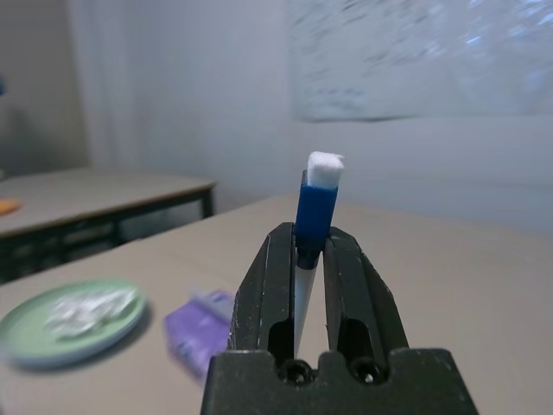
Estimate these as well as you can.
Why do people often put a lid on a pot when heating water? A lid keeps the heat in, so the water boils faster and uses less energy.
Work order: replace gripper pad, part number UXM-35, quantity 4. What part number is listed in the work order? The part number listed is UXM-35.
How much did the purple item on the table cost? Can't tell from the photo.
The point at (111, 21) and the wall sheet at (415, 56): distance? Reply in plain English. The estimated distance from the wall sheet at (415, 56) to the point at (111, 21) is 2.183 m.
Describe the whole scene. A black gripper holds a slim blue and white object with a white tip above a beige table. On the table are a round pale green plate with something white and crumpled on it, and a purple item. Behind them are another table and a pale wall with a large whitish sheet or board on it.
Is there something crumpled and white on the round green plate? Yes, there is.
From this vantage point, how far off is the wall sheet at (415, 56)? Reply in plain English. The distance between the lens and the wall sheet at (415, 56) is 1.267 m.
